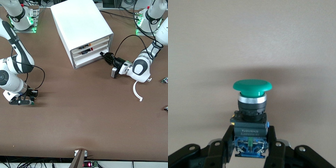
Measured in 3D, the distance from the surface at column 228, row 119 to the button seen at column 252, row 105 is 12 centimetres.
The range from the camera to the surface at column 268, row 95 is 22 centimetres.
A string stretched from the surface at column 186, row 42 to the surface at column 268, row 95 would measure 16 centimetres.
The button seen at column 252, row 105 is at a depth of 13 centimetres.
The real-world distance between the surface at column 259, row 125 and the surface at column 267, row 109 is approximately 10 centimetres.
